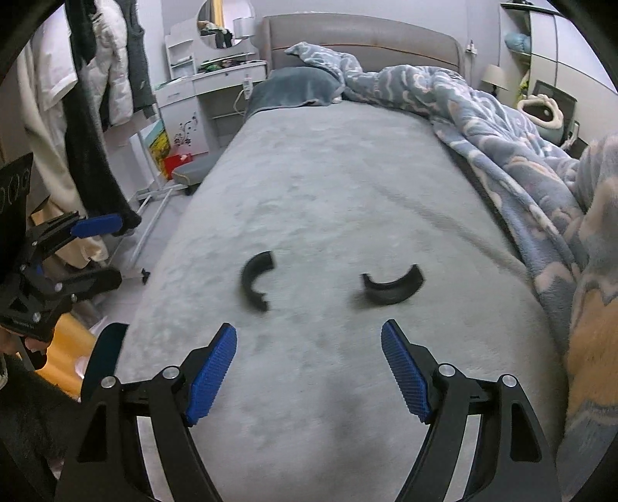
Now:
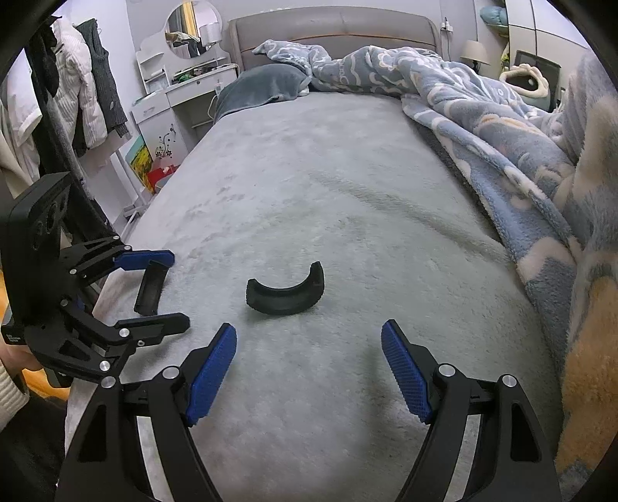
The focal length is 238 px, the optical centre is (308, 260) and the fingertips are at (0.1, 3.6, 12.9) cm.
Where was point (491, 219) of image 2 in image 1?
[516, 244]
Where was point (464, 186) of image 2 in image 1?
[495, 214]
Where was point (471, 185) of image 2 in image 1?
[501, 214]
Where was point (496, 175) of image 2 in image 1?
[522, 209]
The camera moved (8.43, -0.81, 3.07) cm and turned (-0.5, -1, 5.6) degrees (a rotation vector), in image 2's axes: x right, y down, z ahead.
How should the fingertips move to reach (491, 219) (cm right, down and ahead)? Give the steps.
Same point in image 1: (516, 244)
Lens distortion: too large to triangulate
Depth ≈ 18.1 cm
Right of the camera ≈ 18.0 cm
Down from the camera ≈ -4.0 cm
From the fingertips = (right, down, depth) − fingertips = (18.0, -4.0, 18.1) − (0.1, 3.6, 12.9) = (17.9, -7.6, 5.2) cm
Would the fingertips close on that exact spot? no
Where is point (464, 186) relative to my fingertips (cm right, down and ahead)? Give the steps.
Same point in image 1: (495, 214)
Lens distortion: too large to triangulate
Depth ≈ 23.0 cm
Right of the camera ≈ 18.7 cm
Down from the camera ≈ -8.9 cm
From the fingertips = (right, down, depth) − fingertips = (18.7, -8.9, 23.0) − (0.1, 3.6, 12.9) = (18.6, -12.5, 10.1) cm
Would the fingertips close on that exact spot? no
